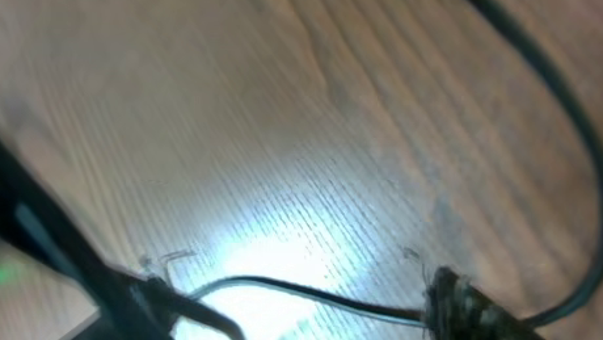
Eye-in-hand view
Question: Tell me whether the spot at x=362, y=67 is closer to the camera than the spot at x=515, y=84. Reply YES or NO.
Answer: NO

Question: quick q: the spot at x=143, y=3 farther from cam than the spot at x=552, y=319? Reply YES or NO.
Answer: YES

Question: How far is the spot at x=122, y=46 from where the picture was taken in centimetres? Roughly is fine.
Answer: approximately 29 cm

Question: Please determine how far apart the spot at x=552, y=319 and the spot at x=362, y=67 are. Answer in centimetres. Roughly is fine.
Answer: approximately 14 cm

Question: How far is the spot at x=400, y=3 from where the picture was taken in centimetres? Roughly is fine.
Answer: approximately 21 cm

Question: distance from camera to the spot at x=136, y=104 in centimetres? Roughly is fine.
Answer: approximately 29 cm

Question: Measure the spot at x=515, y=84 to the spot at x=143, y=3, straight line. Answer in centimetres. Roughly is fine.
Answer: approximately 24 cm

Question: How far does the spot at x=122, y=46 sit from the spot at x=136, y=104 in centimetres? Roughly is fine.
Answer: approximately 4 cm

